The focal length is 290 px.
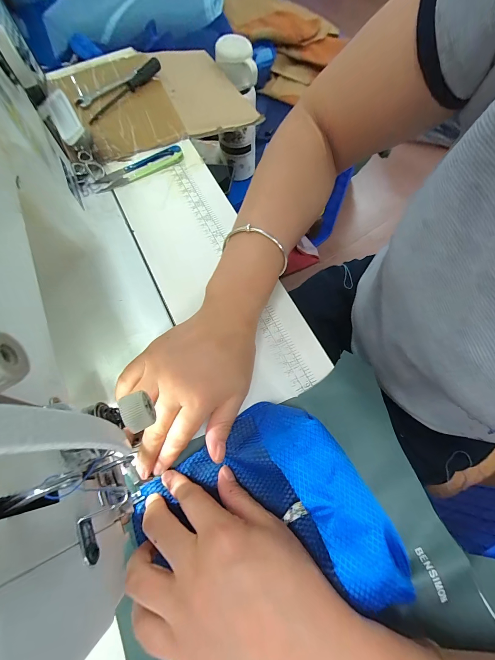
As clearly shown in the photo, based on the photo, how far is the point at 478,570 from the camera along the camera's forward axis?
442 millimetres

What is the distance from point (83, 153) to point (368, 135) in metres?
0.342

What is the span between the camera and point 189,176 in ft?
1.222

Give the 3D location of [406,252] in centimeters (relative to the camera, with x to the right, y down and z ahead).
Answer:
(13.1, -6.4, 23.6)

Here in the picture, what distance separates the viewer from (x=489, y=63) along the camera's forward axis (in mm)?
172

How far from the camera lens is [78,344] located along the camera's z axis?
0.286 m

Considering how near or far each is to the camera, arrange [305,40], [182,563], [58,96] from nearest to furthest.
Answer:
[182,563]
[58,96]
[305,40]

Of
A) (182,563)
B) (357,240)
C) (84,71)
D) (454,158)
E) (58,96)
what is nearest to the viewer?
(182,563)

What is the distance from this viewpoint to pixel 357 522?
7.44 inches

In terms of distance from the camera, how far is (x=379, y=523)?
0.617 feet

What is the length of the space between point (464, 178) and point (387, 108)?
107 mm

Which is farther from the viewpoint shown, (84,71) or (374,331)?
(84,71)

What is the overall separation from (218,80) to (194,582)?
0.631m

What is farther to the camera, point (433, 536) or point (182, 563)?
point (433, 536)

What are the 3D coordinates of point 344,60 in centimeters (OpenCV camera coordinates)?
(7.8, -21.8, 23.6)

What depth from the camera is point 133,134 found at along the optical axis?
0.387m

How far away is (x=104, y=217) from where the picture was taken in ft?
1.173

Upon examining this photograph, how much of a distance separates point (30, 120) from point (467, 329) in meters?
0.423

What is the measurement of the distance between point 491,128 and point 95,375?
351 millimetres

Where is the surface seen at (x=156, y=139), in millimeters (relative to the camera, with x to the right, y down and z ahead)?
(-122, -255, 391)

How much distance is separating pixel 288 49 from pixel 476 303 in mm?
947

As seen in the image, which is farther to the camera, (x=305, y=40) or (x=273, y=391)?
(x=305, y=40)

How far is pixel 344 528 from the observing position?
7.43 inches
